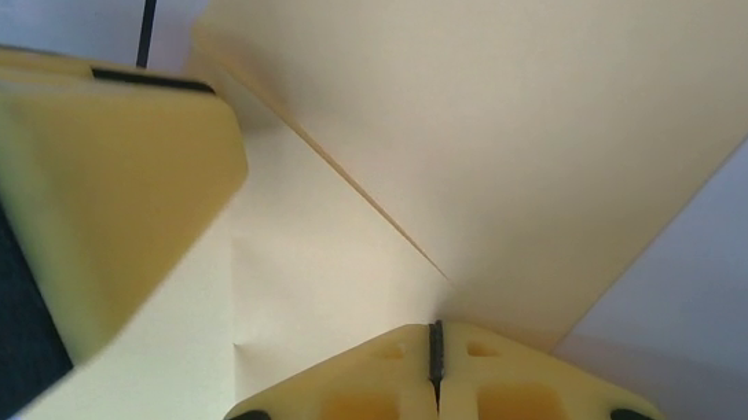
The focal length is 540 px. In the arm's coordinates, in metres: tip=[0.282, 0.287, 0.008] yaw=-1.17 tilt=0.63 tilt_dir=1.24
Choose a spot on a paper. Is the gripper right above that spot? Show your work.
Paper: at (527, 24)
Spot straight below the gripper: (444, 350)
Gap right in the picture ≈ 0.016 m
Gap up in the picture ≈ 0.055 m
Picture right, in the arm's axes = (cos(yaw), sin(yaw)) = (cos(-1.17), sin(-1.17)) = (0.390, -0.921)
Picture up, in the arm's axes = (-sin(yaw), cos(yaw)) = (0.921, 0.390)
Move = gap right × picture right + gap up × picture up = 0.016 × (0.390, -0.921) + 0.055 × (0.921, 0.390) = (0.057, 0.007) m
Target = tip + move = (0.282, 0.287) + (0.057, 0.007) = (0.339, 0.294) m
Length of the move = √(0.057² + 0.007²) = 0.057 m
Lined up (within 0.02 m)? 0.057 ≥ 0.02, so no
